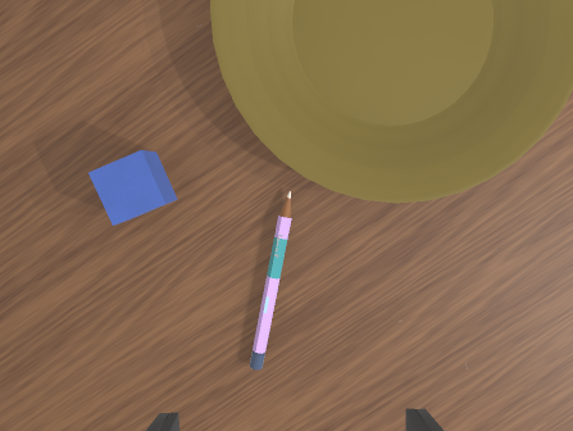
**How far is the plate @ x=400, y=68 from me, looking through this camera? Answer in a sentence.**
The distance from the camera to the plate @ x=400, y=68 comes out to 9.8 in.

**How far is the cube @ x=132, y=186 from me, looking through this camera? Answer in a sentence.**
The distance from the camera to the cube @ x=132, y=186 comes out to 9.0 in.

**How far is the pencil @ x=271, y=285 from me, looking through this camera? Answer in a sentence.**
The distance from the camera to the pencil @ x=271, y=285 comes out to 10.1 in.

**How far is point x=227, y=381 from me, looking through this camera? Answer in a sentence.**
The distance from the camera to point x=227, y=381 comes out to 10.6 in.

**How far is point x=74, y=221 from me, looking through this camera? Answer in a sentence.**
The distance from the camera to point x=74, y=221 comes out to 10.2 in.

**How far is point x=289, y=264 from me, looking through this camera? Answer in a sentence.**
The distance from the camera to point x=289, y=264 comes out to 10.4 in.

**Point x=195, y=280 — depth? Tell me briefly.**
Point x=195, y=280 has a depth from the camera of 10.4 in.

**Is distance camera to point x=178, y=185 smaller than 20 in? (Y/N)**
Y

